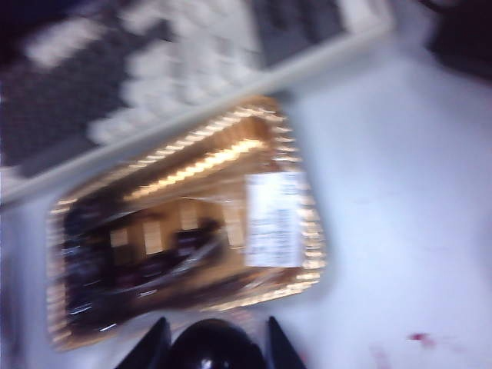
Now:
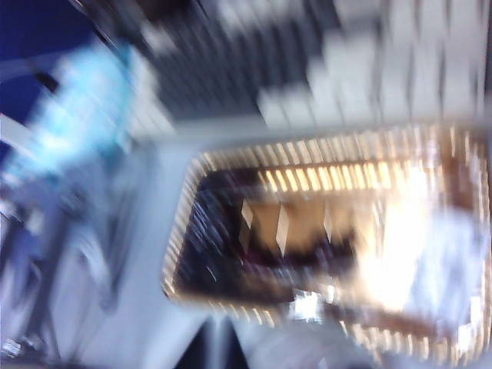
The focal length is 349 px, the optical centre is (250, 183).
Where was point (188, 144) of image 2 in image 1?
[45, 196]
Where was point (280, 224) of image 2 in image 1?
[147, 239]
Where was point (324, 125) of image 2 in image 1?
[155, 137]
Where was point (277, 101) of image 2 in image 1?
[107, 130]
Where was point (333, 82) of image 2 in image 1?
[148, 97]
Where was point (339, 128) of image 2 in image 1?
[167, 136]
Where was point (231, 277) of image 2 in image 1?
[118, 306]
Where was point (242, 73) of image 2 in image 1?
[68, 112]
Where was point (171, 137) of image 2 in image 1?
[24, 195]
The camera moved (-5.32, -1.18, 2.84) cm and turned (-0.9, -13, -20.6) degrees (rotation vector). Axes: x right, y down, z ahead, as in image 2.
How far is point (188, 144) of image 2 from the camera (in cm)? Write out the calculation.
Match in image 1: (45, 196)
Lens distortion: small
Without the rotation = (45, 196) rotated by (0.9, 13, 20.6) degrees = (147, 137)
Parallax in x = 147 - 188 = -41 px
Pixels from centre = 147 - 250 = -103 px
Depth = (focal length * move right - pixels from centre * move ahead) / parallax = (349 * (-5.32) - (-103) * 2.84) / (-41) = (-1856.68 - (-292.52)) / (-41) = -1564.16 / (-41) = 38.2 cm
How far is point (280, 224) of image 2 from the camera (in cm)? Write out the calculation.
Match in image 1: (147, 239)
Lens distortion: small
Without the rotation = (147, 239) rotated by (0.9, 13, 20.6) degrees = (216, 207)
Parallax in x = 216 - 280 = -64 px
Pixels from centre = 216 - 250 = -34 px
Depth = (focal length * move right - pixels from centre * move ahead) / parallax = (349 * (-5.32) - (-34) * 2.84) / (-64) = (-1856.68 - (-96.56)) / (-64) = -1760.12 / (-64) = 27.5 cm
